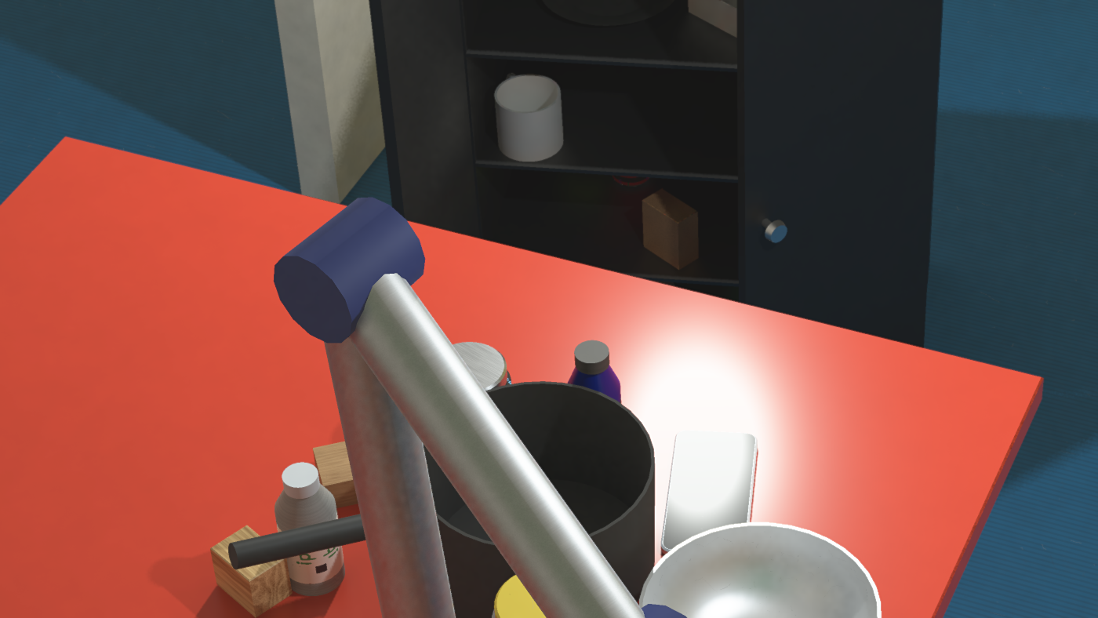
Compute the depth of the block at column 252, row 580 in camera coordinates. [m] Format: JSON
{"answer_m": 2.25}
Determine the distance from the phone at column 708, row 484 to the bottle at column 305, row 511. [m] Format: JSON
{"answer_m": 0.36}
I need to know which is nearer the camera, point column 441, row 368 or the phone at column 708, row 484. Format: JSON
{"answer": "point column 441, row 368"}
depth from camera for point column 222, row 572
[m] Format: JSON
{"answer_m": 2.28}
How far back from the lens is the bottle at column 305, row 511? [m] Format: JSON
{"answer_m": 2.23}
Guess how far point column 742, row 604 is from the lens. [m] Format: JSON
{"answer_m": 2.25}
